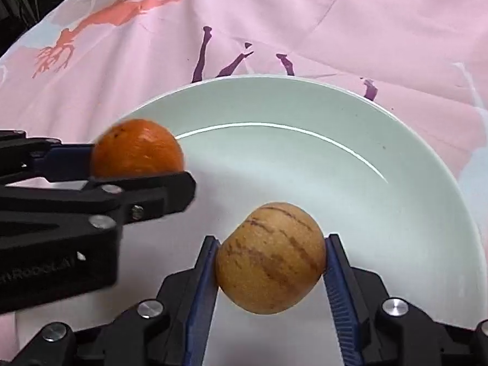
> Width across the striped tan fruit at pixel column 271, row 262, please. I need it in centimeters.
Approximately 3.8 cm.
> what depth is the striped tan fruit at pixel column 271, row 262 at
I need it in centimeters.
Depth: 9.8 cm.
